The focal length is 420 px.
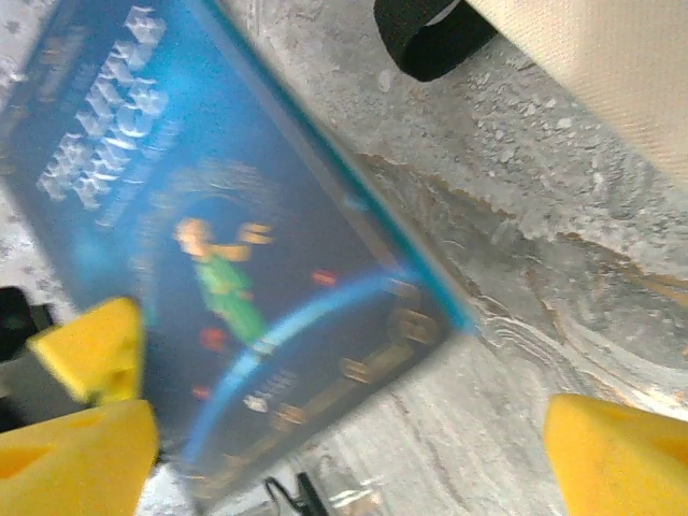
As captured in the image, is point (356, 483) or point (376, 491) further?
point (356, 483)

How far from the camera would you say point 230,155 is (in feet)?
0.459

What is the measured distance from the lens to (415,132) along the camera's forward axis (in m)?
0.182

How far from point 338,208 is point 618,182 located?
0.245 feet

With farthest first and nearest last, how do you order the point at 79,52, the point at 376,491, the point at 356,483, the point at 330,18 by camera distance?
1. the point at 356,483
2. the point at 376,491
3. the point at 330,18
4. the point at 79,52

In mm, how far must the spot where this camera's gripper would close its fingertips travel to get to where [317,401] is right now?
45

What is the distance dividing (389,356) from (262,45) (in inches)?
12.37

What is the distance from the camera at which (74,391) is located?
0.156 m

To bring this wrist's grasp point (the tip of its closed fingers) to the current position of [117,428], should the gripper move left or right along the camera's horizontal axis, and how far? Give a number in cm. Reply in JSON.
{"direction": "left", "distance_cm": 4.5}

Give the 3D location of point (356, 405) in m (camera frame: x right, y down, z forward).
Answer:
(0.003, 0.045, 0.129)

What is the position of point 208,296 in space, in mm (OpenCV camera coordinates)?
(-50, 14, 154)

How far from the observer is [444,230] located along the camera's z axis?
0.176m

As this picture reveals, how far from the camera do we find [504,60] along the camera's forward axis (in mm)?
133

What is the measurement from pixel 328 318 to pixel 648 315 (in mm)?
87

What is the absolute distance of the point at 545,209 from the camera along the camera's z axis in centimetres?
13.0

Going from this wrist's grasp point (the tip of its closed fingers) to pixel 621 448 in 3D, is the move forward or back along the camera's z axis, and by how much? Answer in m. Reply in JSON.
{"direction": "back", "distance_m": 0.024}

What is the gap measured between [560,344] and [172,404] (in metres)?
0.149

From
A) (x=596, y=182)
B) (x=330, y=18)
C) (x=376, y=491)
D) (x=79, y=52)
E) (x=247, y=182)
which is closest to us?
(x=596, y=182)

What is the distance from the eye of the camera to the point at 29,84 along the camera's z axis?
193mm

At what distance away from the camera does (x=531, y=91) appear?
127 mm

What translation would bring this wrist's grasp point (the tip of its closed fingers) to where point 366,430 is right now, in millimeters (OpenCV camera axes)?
(13, 85, 199)

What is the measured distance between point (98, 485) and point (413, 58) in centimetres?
14.0

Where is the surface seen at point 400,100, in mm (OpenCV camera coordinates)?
(25, -71, 188)

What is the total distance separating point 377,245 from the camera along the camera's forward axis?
11.8 cm

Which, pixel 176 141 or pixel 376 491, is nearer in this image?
pixel 176 141

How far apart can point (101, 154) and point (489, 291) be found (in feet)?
0.544

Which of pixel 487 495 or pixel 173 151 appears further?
pixel 487 495
